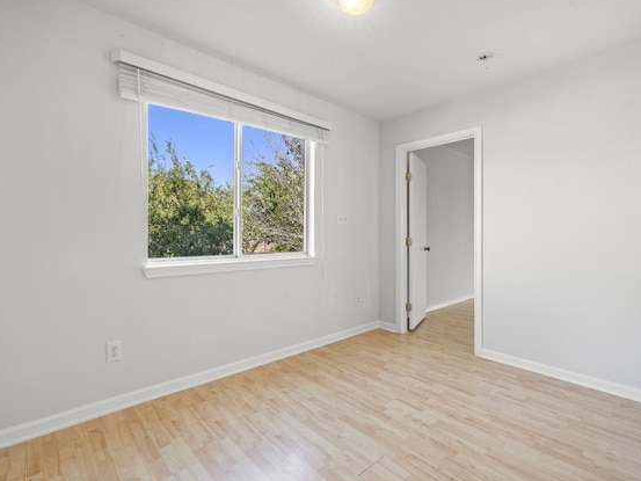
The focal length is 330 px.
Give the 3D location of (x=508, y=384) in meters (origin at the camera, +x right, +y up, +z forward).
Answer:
(1.37, -1.05, 2.50)

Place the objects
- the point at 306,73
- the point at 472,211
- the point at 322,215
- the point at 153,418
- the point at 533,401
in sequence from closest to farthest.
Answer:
the point at 153,418 < the point at 533,401 < the point at 306,73 < the point at 322,215 < the point at 472,211

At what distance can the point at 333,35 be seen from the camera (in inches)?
84.1

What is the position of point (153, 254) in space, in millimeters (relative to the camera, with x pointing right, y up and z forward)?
(-1159, -96, 2194)

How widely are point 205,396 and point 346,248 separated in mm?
1934

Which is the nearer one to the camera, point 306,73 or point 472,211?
point 306,73

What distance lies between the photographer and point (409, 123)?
3.56m

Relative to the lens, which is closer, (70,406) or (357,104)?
(70,406)

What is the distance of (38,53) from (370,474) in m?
2.70

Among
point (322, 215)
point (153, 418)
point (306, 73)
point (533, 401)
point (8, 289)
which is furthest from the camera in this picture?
point (322, 215)

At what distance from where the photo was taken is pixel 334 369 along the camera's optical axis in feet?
8.79

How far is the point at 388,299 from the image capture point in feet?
12.4

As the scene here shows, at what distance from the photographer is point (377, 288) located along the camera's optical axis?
387 centimetres

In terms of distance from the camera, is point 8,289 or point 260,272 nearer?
point 8,289

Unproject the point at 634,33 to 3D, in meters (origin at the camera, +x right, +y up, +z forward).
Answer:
(1.98, 1.31, 2.20)

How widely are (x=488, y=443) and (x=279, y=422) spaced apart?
1.12m

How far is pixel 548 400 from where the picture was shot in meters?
2.27

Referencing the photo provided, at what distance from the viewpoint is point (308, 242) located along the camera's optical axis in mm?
3202

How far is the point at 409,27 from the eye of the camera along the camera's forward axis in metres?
2.06

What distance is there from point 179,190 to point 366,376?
6.55ft

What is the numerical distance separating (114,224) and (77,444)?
1200 millimetres

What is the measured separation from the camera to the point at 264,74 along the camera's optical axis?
265 centimetres

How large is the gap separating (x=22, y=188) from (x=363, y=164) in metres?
2.93
